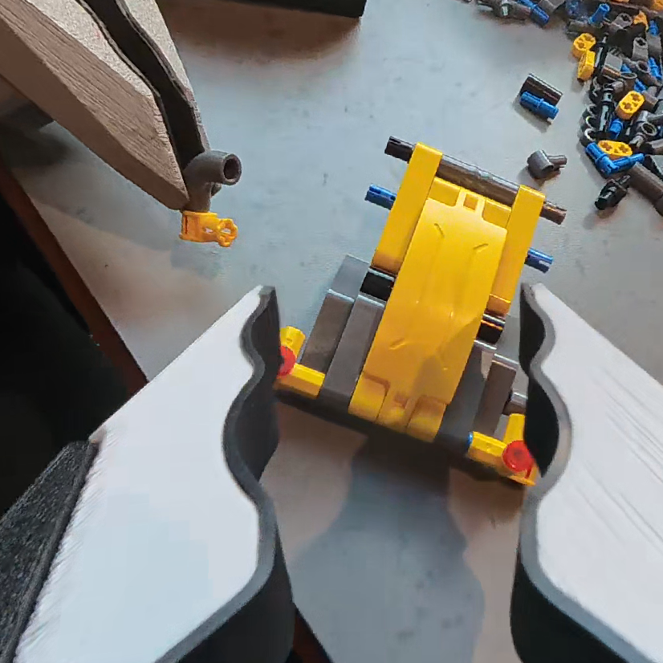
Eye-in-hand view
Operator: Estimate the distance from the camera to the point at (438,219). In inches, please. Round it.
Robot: 7 in.
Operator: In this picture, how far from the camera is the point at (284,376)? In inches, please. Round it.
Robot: 7 in.
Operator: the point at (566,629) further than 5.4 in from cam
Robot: Nope.
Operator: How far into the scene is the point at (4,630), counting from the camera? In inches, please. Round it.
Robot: 3 in.
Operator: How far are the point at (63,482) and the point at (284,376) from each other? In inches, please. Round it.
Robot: 3 in.
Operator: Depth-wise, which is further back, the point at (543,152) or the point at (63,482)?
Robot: The point at (543,152).
